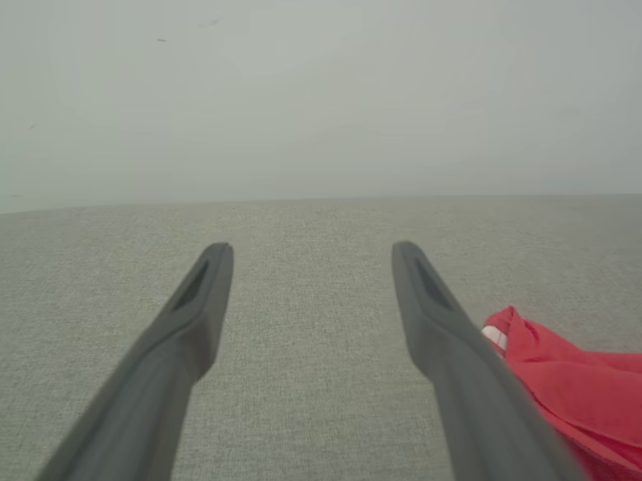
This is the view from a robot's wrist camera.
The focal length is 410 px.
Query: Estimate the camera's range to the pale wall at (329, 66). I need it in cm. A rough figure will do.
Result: 59
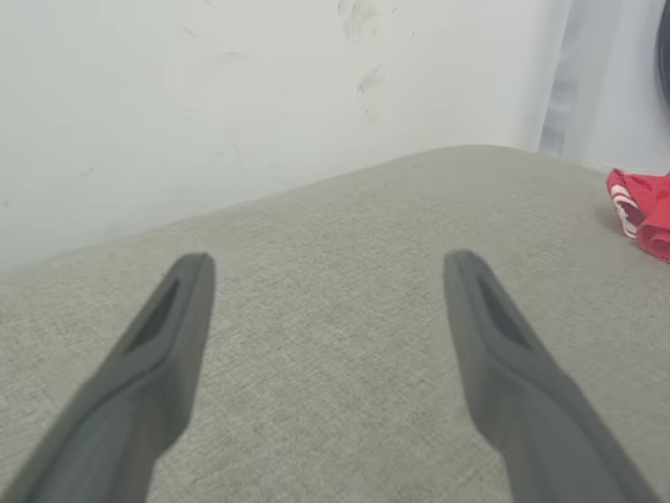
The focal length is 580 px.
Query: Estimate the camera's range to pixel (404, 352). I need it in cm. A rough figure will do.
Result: 26
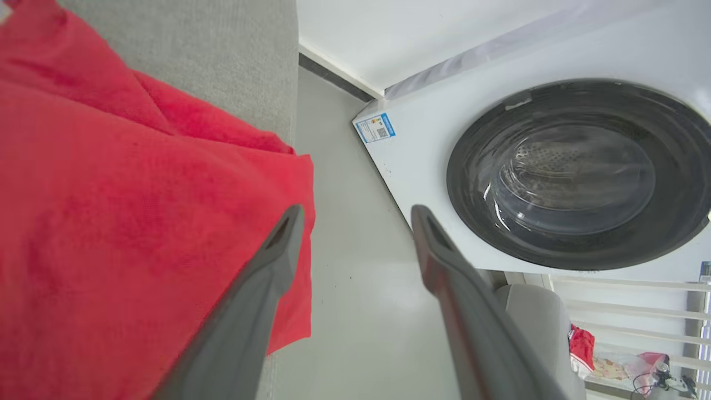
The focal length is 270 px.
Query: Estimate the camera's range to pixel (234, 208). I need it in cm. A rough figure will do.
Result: 14
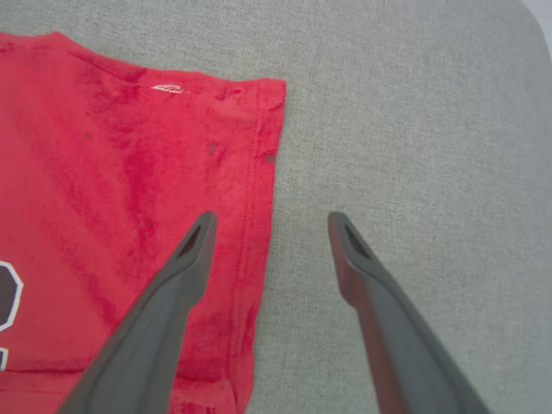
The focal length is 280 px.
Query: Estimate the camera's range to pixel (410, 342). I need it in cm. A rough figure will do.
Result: 6
